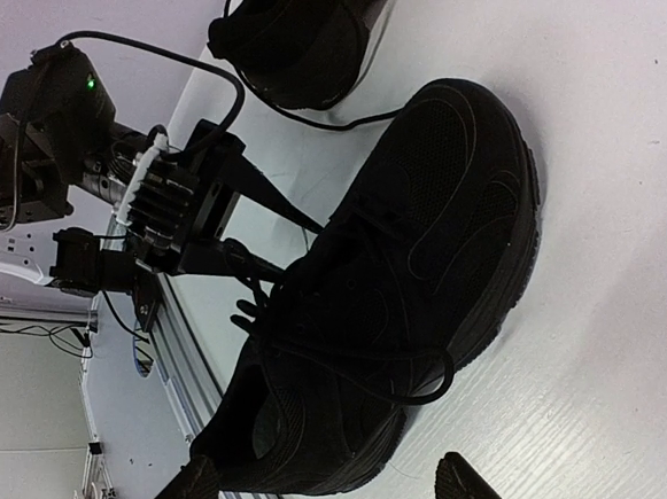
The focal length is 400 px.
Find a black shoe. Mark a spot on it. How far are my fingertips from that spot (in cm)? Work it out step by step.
Where the fingertips would meet: at (335, 471), depth ≈ 9.4 cm
Black shoe: at (408, 285), depth ≈ 17.6 cm
Forward = object depth − fingertip depth = 17.6 − 9.4 = 8.2 cm
Right of the fingertips ≈ 3.4 cm
Down from the fingertips ≈ -4.6 cm
Total distance = √(forward² + right² + down²) = √(8.2² + 3.4² + (-4.6)²) = 10.0 cm
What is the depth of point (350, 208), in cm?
19.4
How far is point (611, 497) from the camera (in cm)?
14.5
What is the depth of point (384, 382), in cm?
18.4
